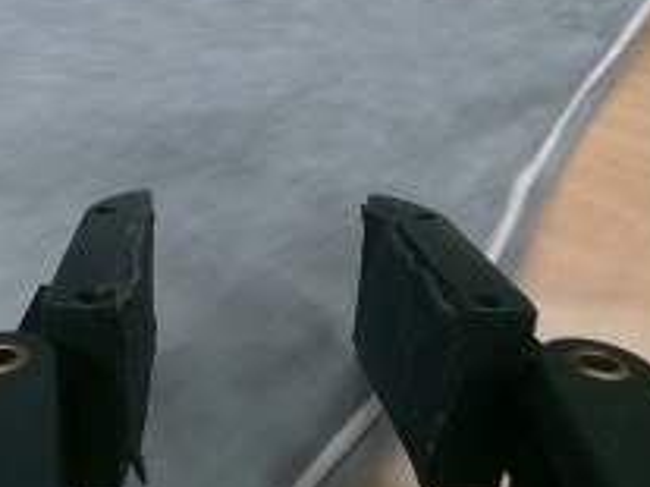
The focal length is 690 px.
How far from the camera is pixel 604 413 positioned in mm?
67

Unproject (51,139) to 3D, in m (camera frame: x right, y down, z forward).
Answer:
(-0.061, -0.023, 0.145)

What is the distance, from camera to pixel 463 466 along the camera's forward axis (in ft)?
0.262

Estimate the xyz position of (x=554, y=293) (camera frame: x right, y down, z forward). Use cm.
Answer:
(4.3, 1.0, 14.1)

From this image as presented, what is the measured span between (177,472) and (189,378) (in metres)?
0.015

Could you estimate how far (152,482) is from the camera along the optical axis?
0.321ft

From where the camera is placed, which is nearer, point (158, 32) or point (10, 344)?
point (10, 344)

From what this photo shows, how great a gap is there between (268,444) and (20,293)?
0.056 m

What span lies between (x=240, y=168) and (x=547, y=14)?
0.292ft

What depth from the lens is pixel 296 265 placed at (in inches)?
4.84

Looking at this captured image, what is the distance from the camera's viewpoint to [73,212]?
0.437 ft

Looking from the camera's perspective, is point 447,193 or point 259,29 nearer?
point 447,193

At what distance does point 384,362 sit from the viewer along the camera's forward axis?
93mm

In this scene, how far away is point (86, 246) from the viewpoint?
0.082 m

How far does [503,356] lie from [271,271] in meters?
0.054

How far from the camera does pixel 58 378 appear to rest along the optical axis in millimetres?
64

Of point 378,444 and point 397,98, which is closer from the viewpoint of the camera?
point 378,444

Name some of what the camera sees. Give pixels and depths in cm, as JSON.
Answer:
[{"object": "cloth", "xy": [89, 42], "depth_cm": 16.4}]
